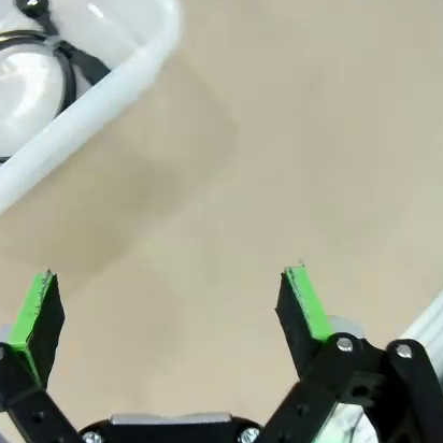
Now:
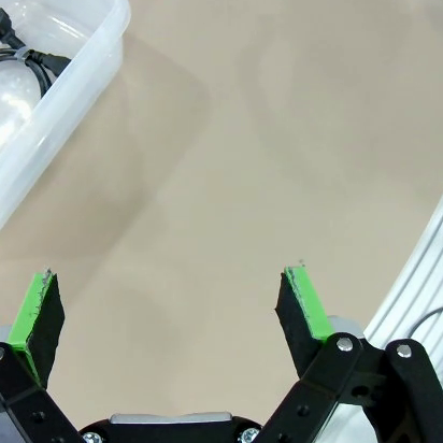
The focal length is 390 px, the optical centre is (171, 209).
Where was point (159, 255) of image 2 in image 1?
[150, 290]
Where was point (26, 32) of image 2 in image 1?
[62, 18]
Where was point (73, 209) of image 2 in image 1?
[72, 221]
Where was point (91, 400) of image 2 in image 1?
hidden
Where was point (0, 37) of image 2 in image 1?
[34, 16]
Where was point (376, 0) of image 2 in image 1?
[431, 74]
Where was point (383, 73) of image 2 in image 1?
[419, 153]
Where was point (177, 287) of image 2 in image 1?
[161, 326]
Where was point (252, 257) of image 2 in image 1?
[243, 313]
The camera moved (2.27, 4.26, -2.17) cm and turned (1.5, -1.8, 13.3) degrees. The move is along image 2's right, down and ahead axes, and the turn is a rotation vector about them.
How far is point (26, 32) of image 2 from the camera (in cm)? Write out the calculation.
Same point in image 1: (62, 18)
Lens distortion: too large to triangulate
Estimated depth ≈ 39.8 cm
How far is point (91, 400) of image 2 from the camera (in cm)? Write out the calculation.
Same point in image 1: hidden, so can't triangulate
Estimated depth ≈ 37.2 cm
